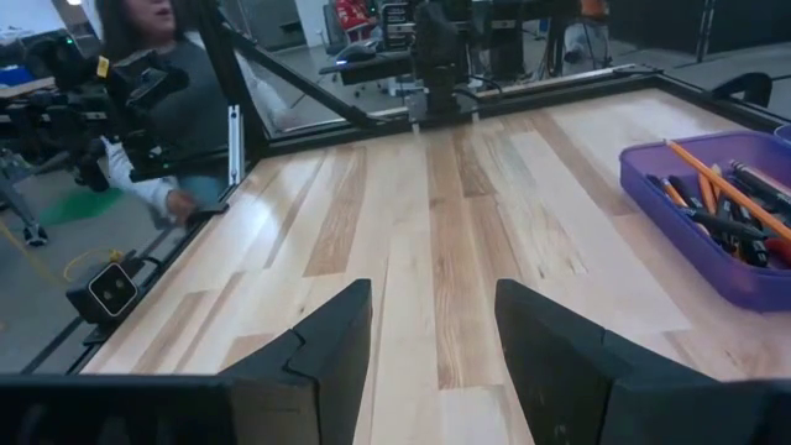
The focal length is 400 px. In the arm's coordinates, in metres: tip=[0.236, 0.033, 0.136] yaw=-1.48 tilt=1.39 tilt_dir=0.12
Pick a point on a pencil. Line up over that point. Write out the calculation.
Pencil: pixel (770, 221)
Where the gripper would land: below the image
Gap right in the image ≈ 0.258 m
Gap up in the image ≈ 0.178 m
Image right, in the arm's axes = (cos(yaw), sin(yaw)) = (cos(-1.48), sin(-1.48)) = (0.091, -0.996)
Image up, in the arm's axes = (-sin(yaw), cos(yaw)) = (0.996, 0.091)
Move = gap right * image right + gap up * image up = 0.258 * (0.091, -0.996) + 0.178 * (0.996, 0.091) = (0.201, -0.241) m
Target = tip + move = (0.236, 0.033) + (0.201, -0.241) = (0.437, -0.208) m
Length of the move = sqrt(0.201^2 + (-0.241)^2) = 0.314 m
Lined up to begin with (within 0.02 m)? 0.314 >= 0.02, so no
